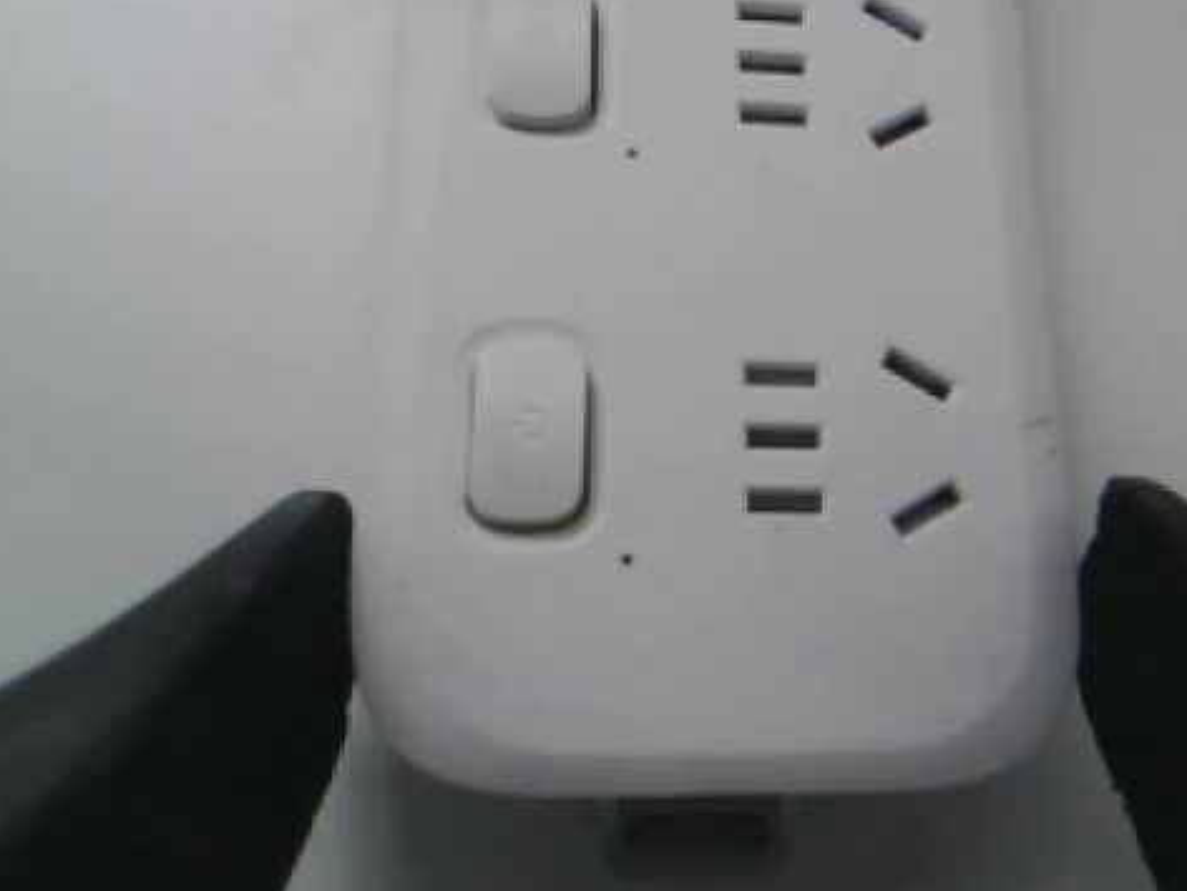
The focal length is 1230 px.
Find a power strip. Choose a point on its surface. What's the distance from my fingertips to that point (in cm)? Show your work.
Where the fingertips would meet: pixel (726, 626), depth ≈ 12.0 cm
Power strip: pixel (710, 509), depth ≈ 11.8 cm
Ahead = object depth - fingertip depth = 11.8 - 12.0 = -0.2 cm
Right of the fingertips ≈ -0.2 cm
Down from the fingertips ≈ -1.1 cm
Straight-line distance = sqrt(ahead^2 + right^2 + down^2) = sqrt((-0.2)^2 + (-0.2)^2 + (-1.1)^2) = 1.1 cm
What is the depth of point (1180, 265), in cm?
16.8
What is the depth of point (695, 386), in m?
0.122
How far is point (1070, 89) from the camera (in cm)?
17.5
